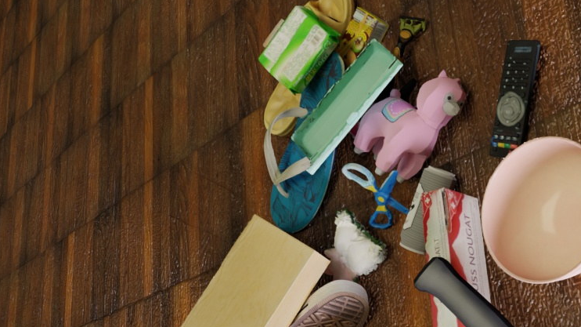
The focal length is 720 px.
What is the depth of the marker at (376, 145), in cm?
101.0
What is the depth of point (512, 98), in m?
0.84
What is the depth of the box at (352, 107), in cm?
97.2
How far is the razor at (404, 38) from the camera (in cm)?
100.1
